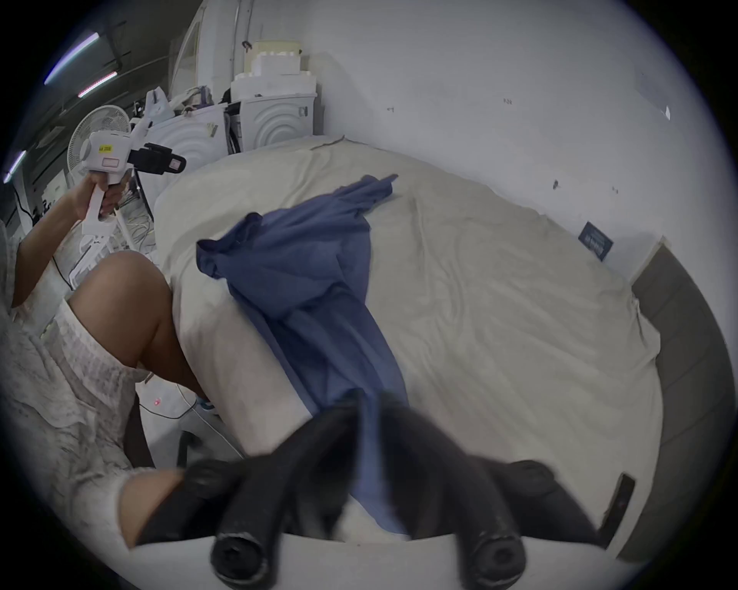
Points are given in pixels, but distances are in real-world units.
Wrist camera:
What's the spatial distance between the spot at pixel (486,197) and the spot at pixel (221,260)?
About 87.1 cm

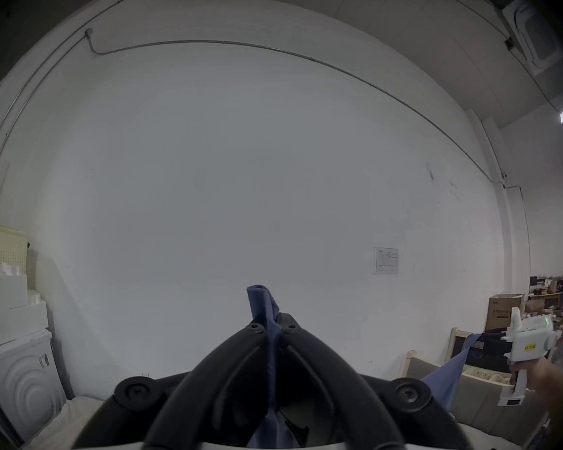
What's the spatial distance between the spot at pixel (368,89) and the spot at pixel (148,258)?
About 218.4 cm

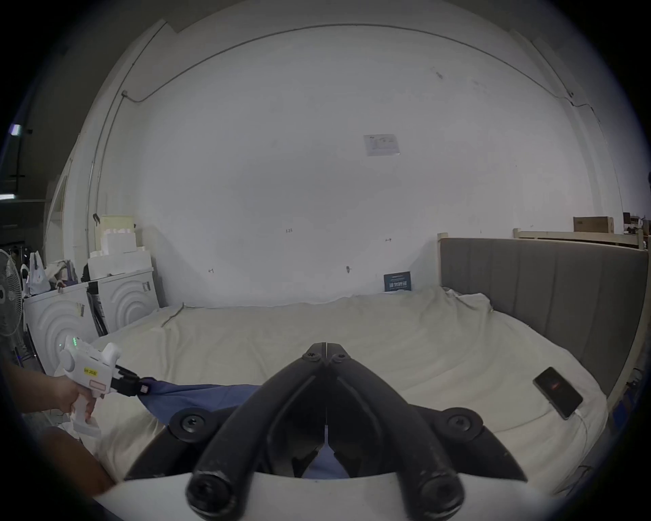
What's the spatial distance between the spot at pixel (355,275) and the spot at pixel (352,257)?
About 11.6 cm

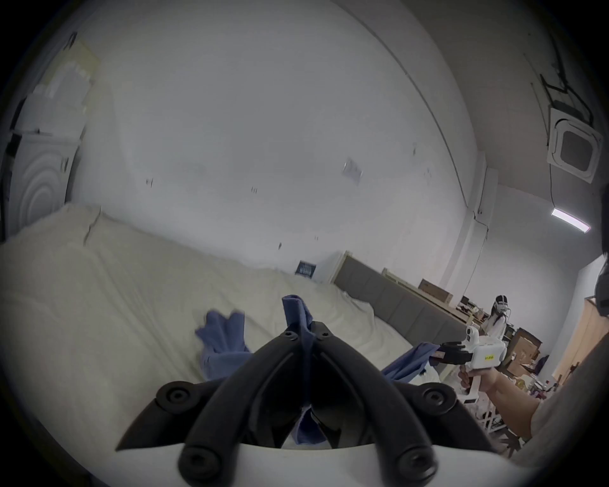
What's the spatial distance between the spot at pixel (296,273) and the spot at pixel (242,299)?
About 78.8 cm

